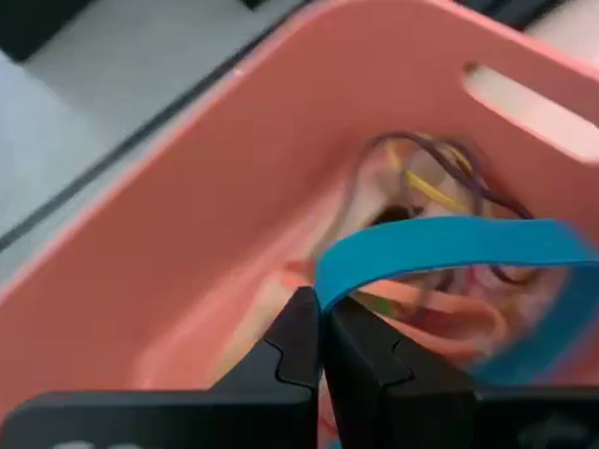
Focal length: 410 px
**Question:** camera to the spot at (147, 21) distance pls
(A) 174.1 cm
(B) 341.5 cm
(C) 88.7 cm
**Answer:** A

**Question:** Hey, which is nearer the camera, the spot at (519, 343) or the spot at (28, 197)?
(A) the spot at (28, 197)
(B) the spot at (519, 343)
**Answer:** B

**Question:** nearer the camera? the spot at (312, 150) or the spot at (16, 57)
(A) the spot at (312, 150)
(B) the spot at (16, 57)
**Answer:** A

